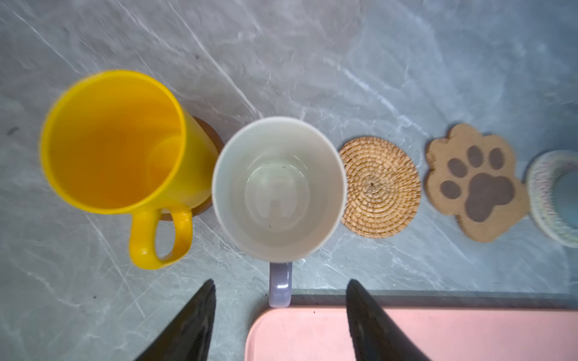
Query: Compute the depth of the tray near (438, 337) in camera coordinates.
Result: Around 20.8 cm
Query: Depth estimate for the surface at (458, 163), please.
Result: Around 23.4 cm
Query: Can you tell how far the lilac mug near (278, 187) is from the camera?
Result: Around 22.2 cm
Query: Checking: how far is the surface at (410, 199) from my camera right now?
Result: Around 22.7 cm
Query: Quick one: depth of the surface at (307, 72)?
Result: Around 25.1 cm
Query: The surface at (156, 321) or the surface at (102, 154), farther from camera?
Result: The surface at (156, 321)
